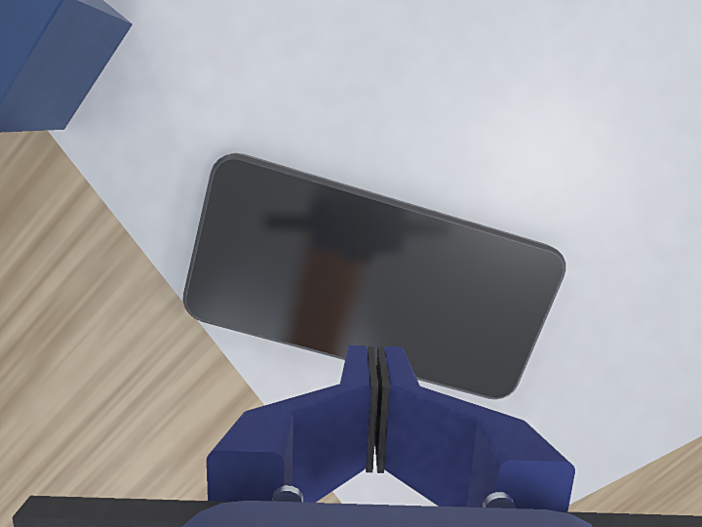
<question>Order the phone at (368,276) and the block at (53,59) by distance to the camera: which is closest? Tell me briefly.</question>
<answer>the block</answer>
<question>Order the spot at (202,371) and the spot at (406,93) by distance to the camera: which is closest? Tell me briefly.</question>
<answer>the spot at (406,93)</answer>
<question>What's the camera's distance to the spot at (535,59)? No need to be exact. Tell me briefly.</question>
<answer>Roughly 202 millimetres.</answer>
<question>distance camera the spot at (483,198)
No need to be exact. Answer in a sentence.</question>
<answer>It's 216 millimetres away.</answer>
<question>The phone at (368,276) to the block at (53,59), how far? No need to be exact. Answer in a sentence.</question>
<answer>It's about 133 millimetres.</answer>
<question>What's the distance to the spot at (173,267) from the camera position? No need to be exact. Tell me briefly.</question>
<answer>Somewhere near 223 millimetres.</answer>
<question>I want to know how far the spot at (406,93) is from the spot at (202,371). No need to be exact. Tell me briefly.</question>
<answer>149 millimetres</answer>
